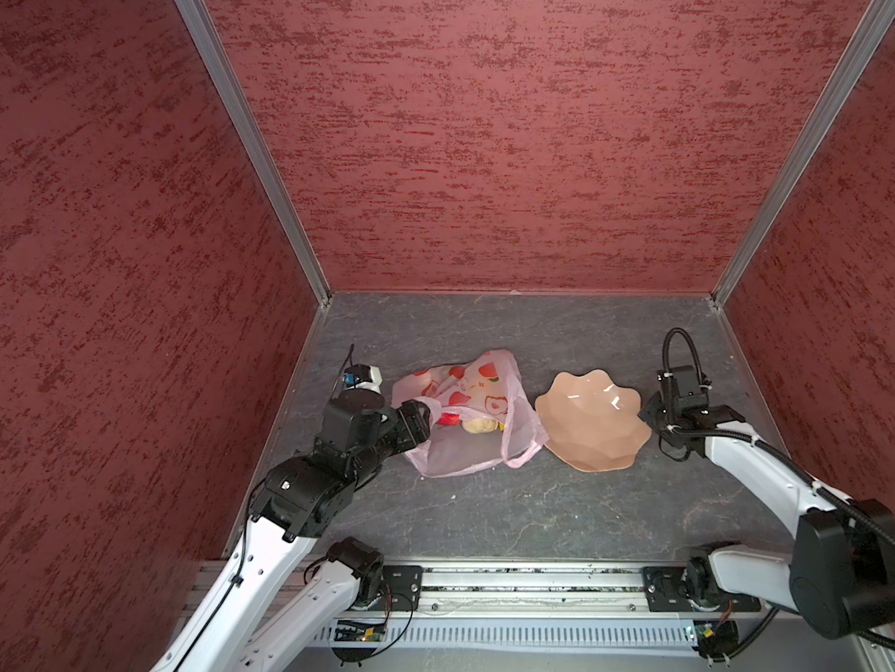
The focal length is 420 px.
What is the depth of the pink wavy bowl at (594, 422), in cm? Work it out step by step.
Edges: (579, 373), (609, 470)
Physical span ≈ 22.7 cm
Apparent span = √((609 − 579)² + (470 − 373)²) = 102 px
Distance = focal length × physical span / apparent span = 420 × 22.7 / 102 = 93.5 cm
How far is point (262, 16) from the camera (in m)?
0.743
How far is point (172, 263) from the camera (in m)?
0.701
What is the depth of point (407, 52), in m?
0.778
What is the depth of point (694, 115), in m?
0.872
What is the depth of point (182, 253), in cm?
72.2
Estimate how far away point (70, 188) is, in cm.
53.6
